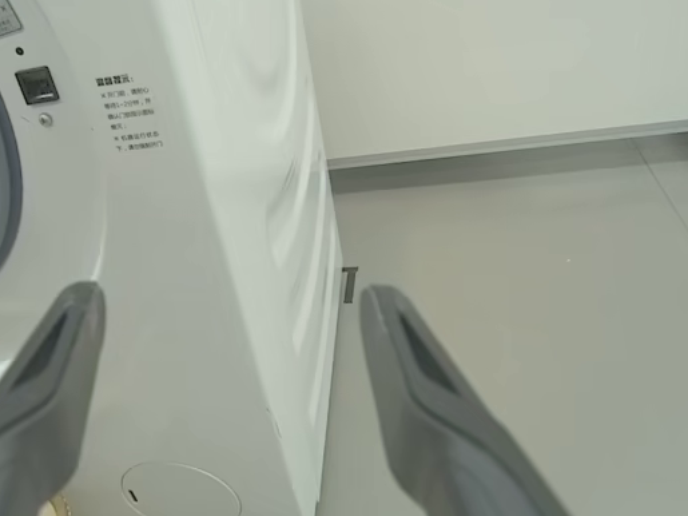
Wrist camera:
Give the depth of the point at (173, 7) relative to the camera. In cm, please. Approx. 31.1cm.
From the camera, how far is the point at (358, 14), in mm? Approx. 856mm.
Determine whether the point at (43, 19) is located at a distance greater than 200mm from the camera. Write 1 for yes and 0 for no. 1
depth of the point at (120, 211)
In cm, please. Approx. 36.4cm.
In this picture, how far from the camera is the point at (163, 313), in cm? Approx. 41.0cm.
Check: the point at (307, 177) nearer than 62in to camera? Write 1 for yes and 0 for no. 1
